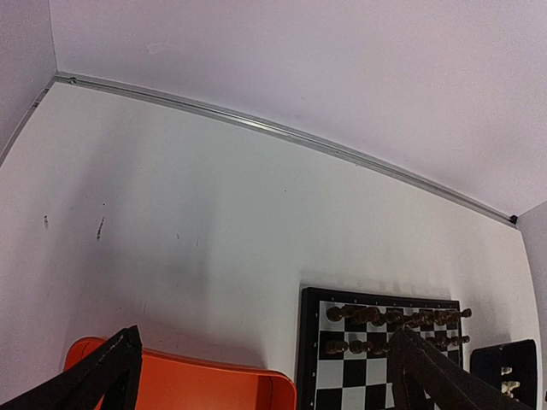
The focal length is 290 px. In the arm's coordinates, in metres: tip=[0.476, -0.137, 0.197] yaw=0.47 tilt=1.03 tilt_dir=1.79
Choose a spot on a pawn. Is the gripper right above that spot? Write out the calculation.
Pawn: pixel (335, 346)
Where the gripper would land: (187, 351)
Gap right in the picture ≈ 0.138 m
Gap up in the picture ≈ 0.007 m
Picture right, in the arm's axes = (cos(yaw), sin(yaw)) = (cos(0.47), sin(0.47)) = (0.892, 0.453)
Picture up, in the arm's axes = (-sin(yaw), cos(yaw)) = (-0.453, 0.892)
Move = gap right × picture right + gap up × picture up = 0.138 × (0.892, 0.453) + 0.007 × (-0.453, 0.892) = (0.120, 0.069) m
New position = tip + move = (0.476, -0.137) + (0.120, 0.069) = (0.596, -0.068) m
Length of the move = √(0.120² + 0.069²) = 0.138 m
Lined up (within 0.02 m)? 0.138 ≥ 0.02, so no
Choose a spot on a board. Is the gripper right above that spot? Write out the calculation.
Board: pixel (346, 380)
Where the gripper would land: (187, 351)
Gap right in the picture ≈ 0.163 m
Gap up in the picture ≈ -0.031 m
Picture right, in the arm's axes = (cos(yaw), sin(yaw)) = (cos(0.47), sin(0.47)) = (0.892, 0.453)
Picture up, in the arm's axes = (-sin(yaw), cos(yaw)) = (-0.453, 0.892)
Move = gap right × picture right + gap up × picture up = 0.163 × (0.892, 0.453) + (-0.031) × (-0.453, 0.892) = (0.159, 0.046) m
New position = tip + move = (0.476, -0.137) + (0.159, 0.046) = (0.635, -0.091) m
Length of the move = √(0.159² + 0.046²) = 0.166 m
Lined up (within 0.02 m)? 0.166 ≥ 0.02, so no
